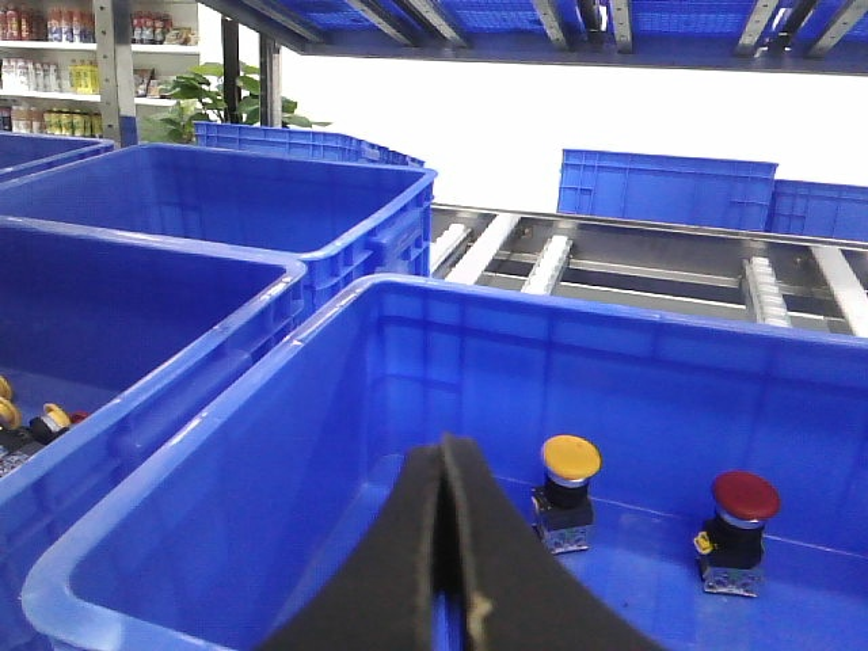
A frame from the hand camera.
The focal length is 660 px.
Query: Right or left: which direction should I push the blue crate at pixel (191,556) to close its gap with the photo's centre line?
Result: Right
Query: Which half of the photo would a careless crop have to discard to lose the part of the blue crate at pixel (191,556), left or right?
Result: Left
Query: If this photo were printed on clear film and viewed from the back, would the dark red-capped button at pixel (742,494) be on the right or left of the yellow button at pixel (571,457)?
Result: Left
